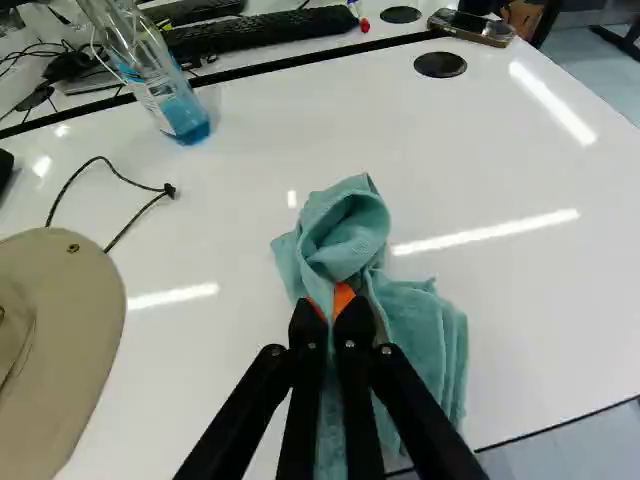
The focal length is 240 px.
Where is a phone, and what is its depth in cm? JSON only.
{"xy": [465, 25], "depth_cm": 45.9}
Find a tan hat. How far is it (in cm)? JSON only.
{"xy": [63, 300], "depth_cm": 23.8}
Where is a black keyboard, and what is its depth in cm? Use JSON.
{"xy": [258, 30], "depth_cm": 47.8}
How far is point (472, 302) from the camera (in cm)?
22.1
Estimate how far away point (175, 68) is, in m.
0.302
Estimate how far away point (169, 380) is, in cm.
20.7
